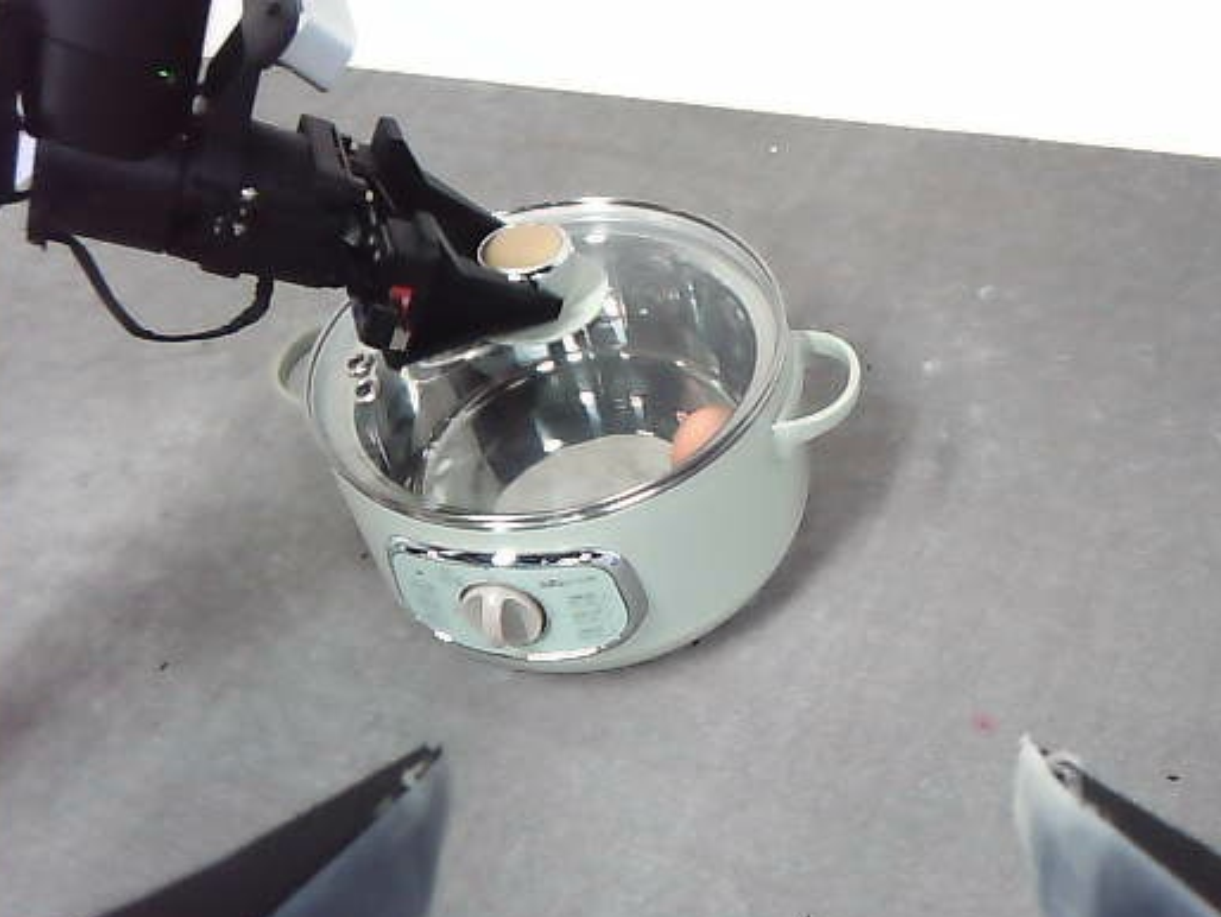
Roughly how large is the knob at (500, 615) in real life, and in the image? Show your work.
Actual span ≈ 4.1 cm
Edge pixels: (462, 615), (545, 615)
Span in the image = 545 - 462 = 83 px
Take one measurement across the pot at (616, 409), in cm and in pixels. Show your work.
Actual span ≈ 23.0 cm
Edge pixels: (374, 556), (784, 325)
Span in the image = sqrt((784 - 374)^2 + (556 - 325)^2) = 471 px
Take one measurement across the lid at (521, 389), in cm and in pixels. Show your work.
Actual span ≈ 23.1 cm
Edge pixels: (355, 486), (754, 255)
Span in the image = sqrt((754 - 355)^2 + (486 - 255)^2) = 461 px
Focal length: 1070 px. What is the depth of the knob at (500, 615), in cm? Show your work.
Distance from the camera = focal length * actual span / span in the image = 1070 * 4.1 / 83 = 52.9 cm
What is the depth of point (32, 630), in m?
0.62
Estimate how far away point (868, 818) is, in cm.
50.6
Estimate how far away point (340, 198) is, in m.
0.43
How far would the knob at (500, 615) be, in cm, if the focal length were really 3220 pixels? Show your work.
Distance from the camera = focal length * actual span / span in the image = 3220 * 4.1 / 83 = 159.1 cm
